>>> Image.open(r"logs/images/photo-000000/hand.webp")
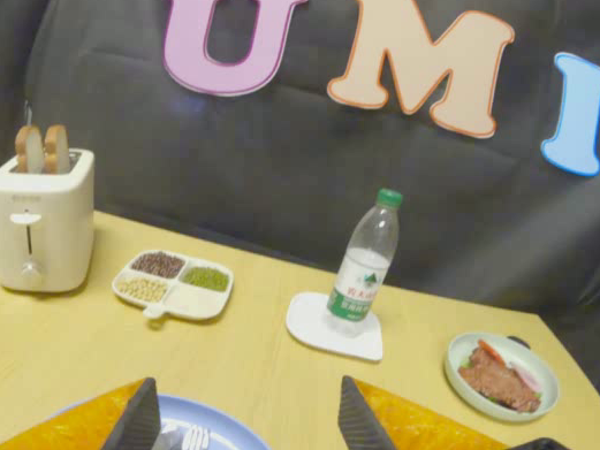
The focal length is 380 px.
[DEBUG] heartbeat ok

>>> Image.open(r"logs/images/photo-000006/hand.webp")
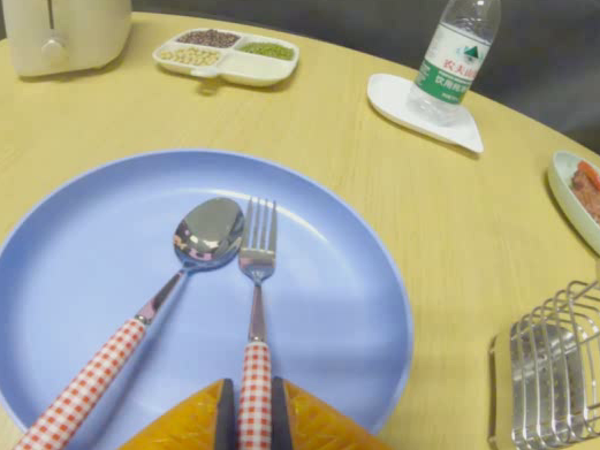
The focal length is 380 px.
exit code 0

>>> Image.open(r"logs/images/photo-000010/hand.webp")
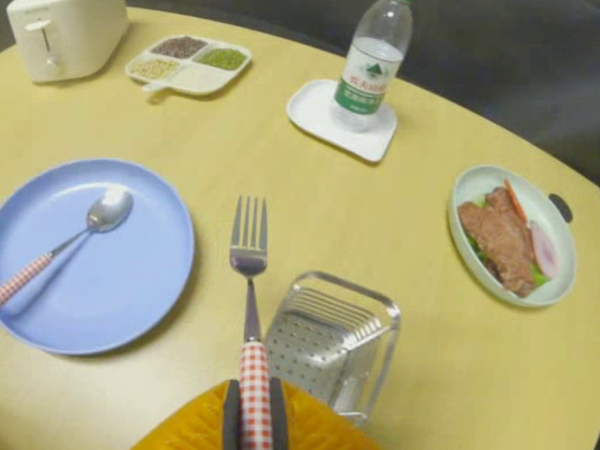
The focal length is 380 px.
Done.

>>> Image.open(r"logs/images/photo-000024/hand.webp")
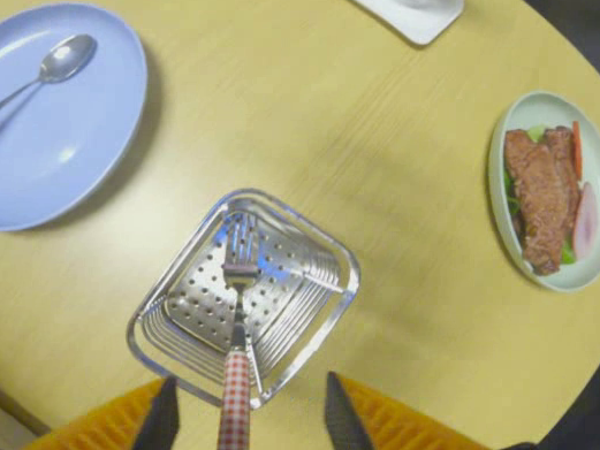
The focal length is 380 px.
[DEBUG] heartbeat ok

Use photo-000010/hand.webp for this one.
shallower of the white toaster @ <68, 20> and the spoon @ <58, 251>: the spoon
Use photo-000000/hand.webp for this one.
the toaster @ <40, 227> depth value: 36.5 cm
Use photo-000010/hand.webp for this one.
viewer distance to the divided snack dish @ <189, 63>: 46.8 cm
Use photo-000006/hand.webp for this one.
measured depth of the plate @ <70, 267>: 17.4 cm
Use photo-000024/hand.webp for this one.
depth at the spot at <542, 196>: 26.5 cm
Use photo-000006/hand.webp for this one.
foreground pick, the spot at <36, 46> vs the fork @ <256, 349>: the fork @ <256, 349>
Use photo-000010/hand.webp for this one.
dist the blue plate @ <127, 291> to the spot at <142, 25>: 57.2 cm
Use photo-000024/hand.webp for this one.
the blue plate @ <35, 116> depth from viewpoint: 23.1 cm
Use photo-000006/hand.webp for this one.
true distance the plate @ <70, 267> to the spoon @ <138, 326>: 6.4 cm
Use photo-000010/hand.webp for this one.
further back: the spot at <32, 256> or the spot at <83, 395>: the spot at <32, 256>
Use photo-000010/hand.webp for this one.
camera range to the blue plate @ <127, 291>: 29.1 cm
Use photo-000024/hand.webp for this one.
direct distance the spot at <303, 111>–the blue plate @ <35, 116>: 21.2 cm
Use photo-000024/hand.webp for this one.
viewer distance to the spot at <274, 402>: 26.1 cm
